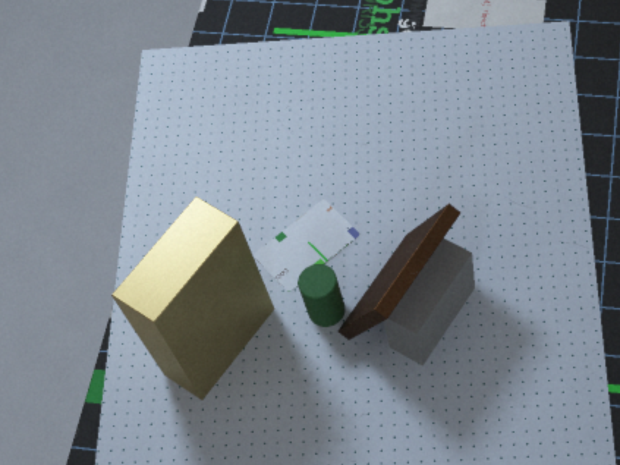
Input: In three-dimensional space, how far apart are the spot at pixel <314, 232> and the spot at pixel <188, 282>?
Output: 8.4 inches
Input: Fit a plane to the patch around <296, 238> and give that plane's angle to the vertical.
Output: 90 degrees
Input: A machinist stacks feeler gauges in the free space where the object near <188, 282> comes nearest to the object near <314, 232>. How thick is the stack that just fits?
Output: 0.8 inches
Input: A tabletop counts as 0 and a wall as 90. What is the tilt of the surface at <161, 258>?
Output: 0 degrees
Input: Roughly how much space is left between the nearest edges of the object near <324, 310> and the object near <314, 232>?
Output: 0.8 inches
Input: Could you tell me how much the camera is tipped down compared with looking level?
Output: 59 degrees
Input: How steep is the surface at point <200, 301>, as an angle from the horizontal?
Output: 90 degrees
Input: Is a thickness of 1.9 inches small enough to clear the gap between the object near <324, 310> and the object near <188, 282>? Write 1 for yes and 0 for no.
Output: 0
